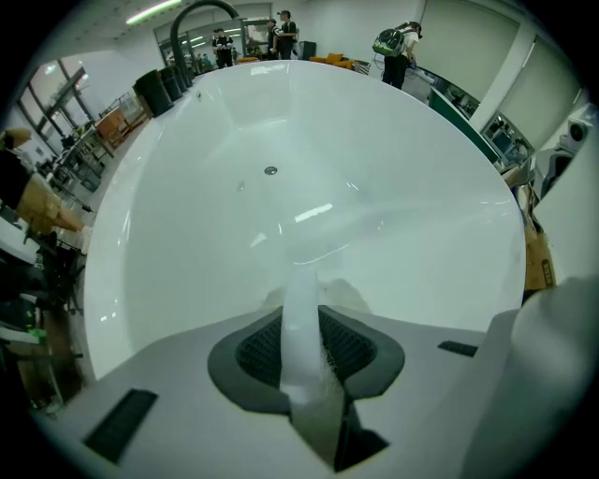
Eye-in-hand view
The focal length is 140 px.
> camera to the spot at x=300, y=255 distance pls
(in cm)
Depth: 48.6 cm.
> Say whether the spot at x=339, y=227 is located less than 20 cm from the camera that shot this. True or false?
False.
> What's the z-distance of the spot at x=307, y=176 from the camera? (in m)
Roughly 0.645 m from the viewpoint.
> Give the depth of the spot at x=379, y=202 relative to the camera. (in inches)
The camera is 22.1 in from the spot at x=379, y=202.
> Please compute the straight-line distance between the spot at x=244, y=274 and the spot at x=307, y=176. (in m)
approx 0.514 m
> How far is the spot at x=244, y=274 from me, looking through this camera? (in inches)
Somewhere near 17.4 in.
